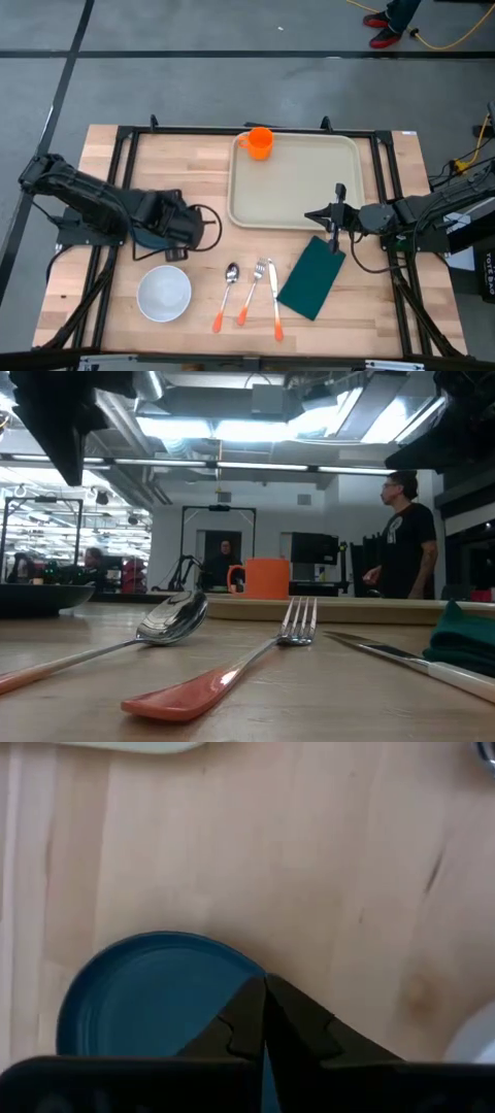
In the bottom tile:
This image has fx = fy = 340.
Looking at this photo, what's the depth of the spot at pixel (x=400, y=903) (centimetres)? 22.2
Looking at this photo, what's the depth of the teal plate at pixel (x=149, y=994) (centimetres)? 23.8
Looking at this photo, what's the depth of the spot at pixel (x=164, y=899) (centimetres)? 24.1
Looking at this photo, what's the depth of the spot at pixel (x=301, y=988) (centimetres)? 23.3
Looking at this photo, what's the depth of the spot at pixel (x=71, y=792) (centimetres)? 24.6
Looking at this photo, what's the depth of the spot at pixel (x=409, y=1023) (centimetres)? 22.6
